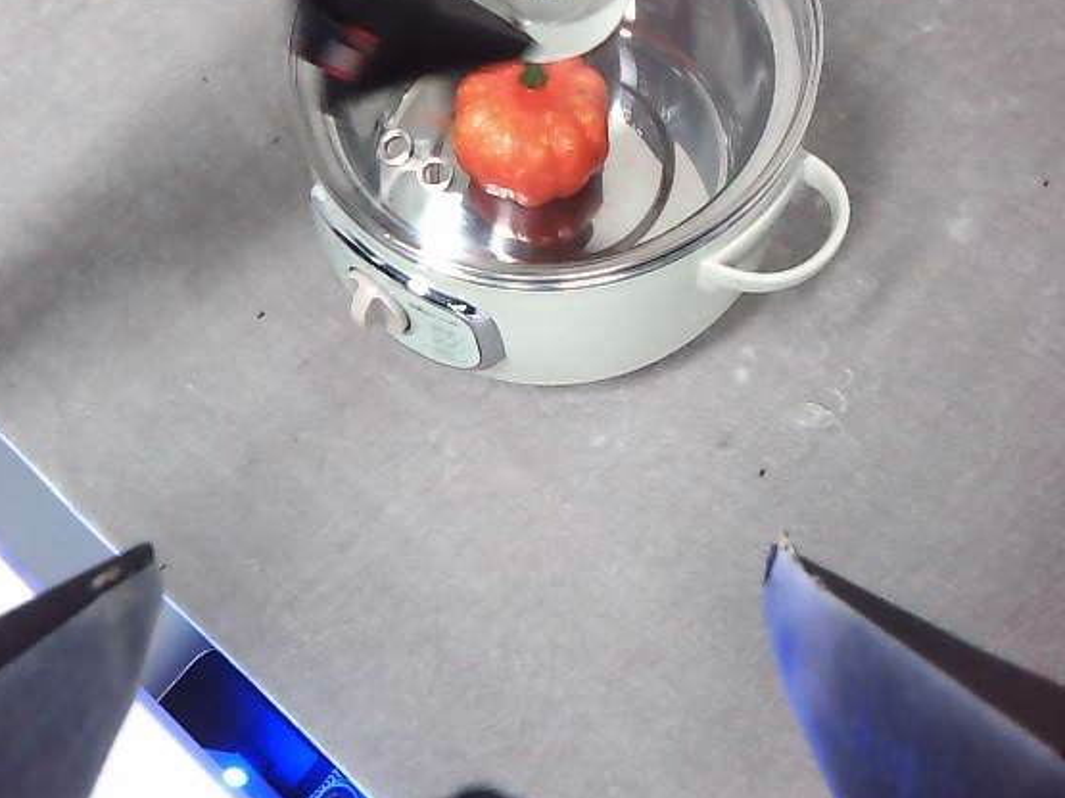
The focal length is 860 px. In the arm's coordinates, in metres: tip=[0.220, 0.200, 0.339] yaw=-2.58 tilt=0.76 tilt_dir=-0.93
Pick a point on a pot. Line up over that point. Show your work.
Pot: pixel (580, 288)
Where the gripper would land: (506, 695)
Gap right in the image ≈ 0.034 m
Gap up in the image ≈ 0.153 m
Image right, in the arm's axes = (cos(yaw), sin(yaw)) = (cos(-2.58), sin(-2.58)) = (-0.846, -0.533)
Image up, in the arm's axes = (-sin(yaw), cos(yaw)) = (0.533, -0.846)
Move = gap right * image right + gap up * image up = 0.034 * (-0.846, -0.533) + 0.153 * (0.533, -0.846) = (0.053, -0.148) m
New position = tip + move = (0.220, 0.200) + (0.053, -0.148) = (0.273, 0.052) m
Distance to move = sqrt(0.053^2 + (-0.148)^2) = 0.157 m
Already lined up (within 0.02 m)? 0.157 >= 0.02, so no
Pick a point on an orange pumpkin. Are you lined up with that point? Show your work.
Orange pumpkin: pixel (530, 119)
Where the gripper would land: (506, 695)
Gap right in the image ≈ 0.015 m
Gap up in the image ≈ 0.256 m
Image right, in the arm's axes = (cos(yaw), sin(yaw)) = (cos(-2.58), sin(-2.58)) = (-0.846, -0.533)
Image up, in the arm's axes = (-sin(yaw), cos(yaw)) = (0.533, -0.846)
Move = gap right * image right + gap up * image up = 0.015 * (-0.846, -0.533) + 0.256 * (0.533, -0.846) = (0.124, -0.225) m
New position = tip + move = (0.220, 0.200) + (0.124, -0.225) = (0.344, -0.025) m
Distance to move = sqrt(0.124^2 + (-0.225)^2) = 0.257 m
Lined up (within 0.02 m)? 0.257 >= 0.02, so no
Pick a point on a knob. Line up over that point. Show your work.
Knob: pixel (371, 305)
Where the gripper would land: (506, 695)
Gap right in the image ≈ -0.062 m
Gap up in the image ≈ 0.169 m
Image right, in the arm's axes = (cos(yaw), sin(yaw)) = (cos(-2.58), sin(-2.58)) = (-0.846, -0.533)
Image up, in the arm's axes = (-sin(yaw), cos(yaw)) = (0.533, -0.846)
Move = gap right * image right + gap up * image up = -0.062 * (-0.846, -0.533) + 0.169 * (0.533, -0.846) = (0.143, -0.110) m
New position = tip + move = (0.220, 0.200) + (0.143, -0.110) = (0.363, 0.090) m
Distance to move = sqrt(0.143^2 + (-0.110)^2) = 0.180 m
Already lined up (within 0.02 m)? 0.180 >= 0.02, so no
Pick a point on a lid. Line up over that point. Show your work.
Lid: pixel (701, 33)
Where the gripper would land: (506, 695)
Gap right in the image ≈ 0.103 m
Gap up in the image ≈ 0.318 m
Image right, in the arm's axes = (cos(yaw), sin(yaw)) = (cos(-2.58), sin(-2.58)) = (-0.846, -0.533)
Image up, in the arm's axes = (-sin(yaw), cos(yaw)) = (0.533, -0.846)
Move = gap right * image right + gap up * image up = 0.103 * (-0.846, -0.533) + 0.318 * (0.533, -0.846) = (0.082, -0.324) m
New position = tip + move = (0.220, 0.200) + (0.082, -0.324) = (0.302, -0.124) m
Distance to move = sqrt(0.082^2 + (-0.324)^2) = 0.334 m
Already lined up (within 0.02 m)? 0.334 >= 0.02, so no
